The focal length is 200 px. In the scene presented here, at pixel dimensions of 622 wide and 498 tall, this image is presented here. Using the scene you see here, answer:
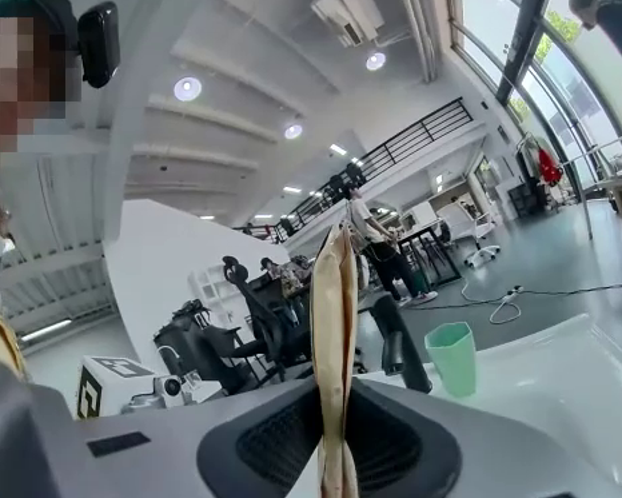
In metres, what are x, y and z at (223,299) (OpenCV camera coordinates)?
(-1.662, 0.916, 3.614)

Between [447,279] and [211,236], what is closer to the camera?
[447,279]

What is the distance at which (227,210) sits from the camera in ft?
30.682

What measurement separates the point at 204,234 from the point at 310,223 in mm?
3777

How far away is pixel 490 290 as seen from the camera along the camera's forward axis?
130.6cm

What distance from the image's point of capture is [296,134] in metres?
5.462

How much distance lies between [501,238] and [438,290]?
200.6 centimetres

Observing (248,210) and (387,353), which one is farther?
(248,210)

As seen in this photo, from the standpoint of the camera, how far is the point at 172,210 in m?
3.826

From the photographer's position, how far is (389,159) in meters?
5.635

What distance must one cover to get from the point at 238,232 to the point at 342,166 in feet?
15.896

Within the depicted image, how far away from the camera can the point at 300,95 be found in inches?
224.37

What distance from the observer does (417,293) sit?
1.988m

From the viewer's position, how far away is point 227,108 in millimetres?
5251

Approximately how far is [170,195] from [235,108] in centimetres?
383.6

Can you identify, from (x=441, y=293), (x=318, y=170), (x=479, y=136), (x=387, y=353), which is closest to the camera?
(x=387, y=353)

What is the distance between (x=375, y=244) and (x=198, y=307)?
2.169 metres

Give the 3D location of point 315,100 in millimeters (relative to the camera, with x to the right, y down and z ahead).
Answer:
(47, -4888, 6042)

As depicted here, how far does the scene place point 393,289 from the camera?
87.37 inches

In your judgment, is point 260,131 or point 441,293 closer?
point 441,293

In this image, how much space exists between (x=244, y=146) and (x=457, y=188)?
26.313ft

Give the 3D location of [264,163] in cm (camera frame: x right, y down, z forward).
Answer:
(-188.9, -347.6, 805.2)

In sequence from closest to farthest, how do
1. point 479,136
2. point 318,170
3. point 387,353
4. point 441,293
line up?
point 387,353, point 441,293, point 479,136, point 318,170
